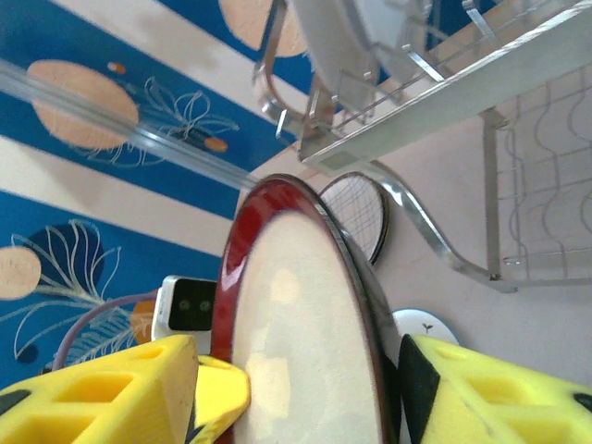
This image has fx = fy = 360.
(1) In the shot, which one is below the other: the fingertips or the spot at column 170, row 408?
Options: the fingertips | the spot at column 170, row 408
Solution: the spot at column 170, row 408
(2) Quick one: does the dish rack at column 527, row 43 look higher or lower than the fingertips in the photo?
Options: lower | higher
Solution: higher
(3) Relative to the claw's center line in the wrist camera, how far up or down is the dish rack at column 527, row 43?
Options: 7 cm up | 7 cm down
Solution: 7 cm up
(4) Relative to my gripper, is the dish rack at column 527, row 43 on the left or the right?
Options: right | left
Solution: right
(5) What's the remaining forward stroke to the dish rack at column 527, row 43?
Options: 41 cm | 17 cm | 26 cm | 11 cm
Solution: 11 cm
